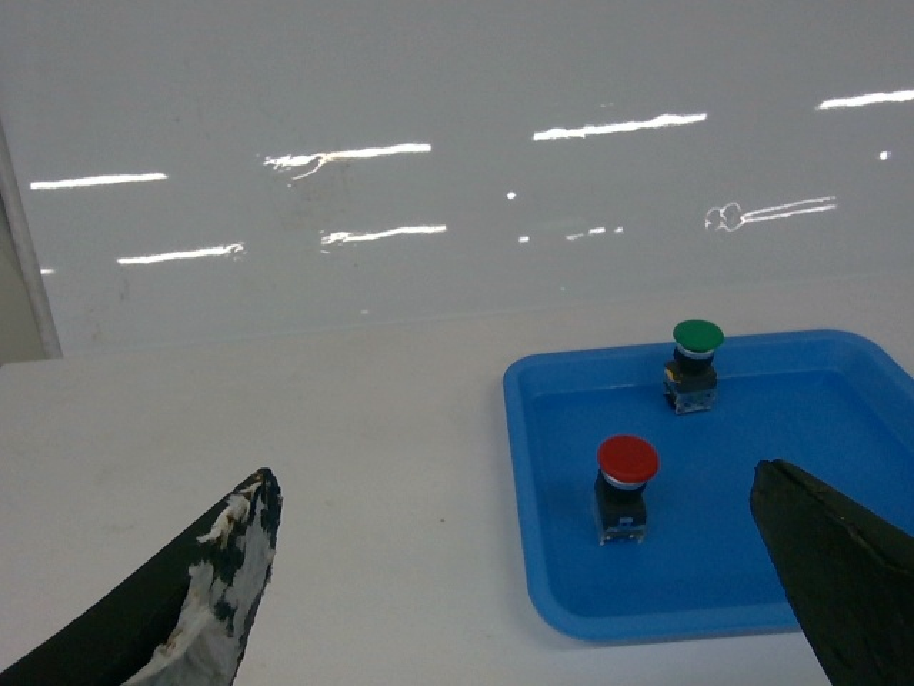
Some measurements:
Question: With the least rotation, the arm should get the red button seen at (627,488) off the edge of the image. Should the camera yaw right or left?
Answer: left

Question: Would a rule saying the gripper must be to the left of the red button seen at (627,488), in the camera's view, be satisfied?
Answer: yes

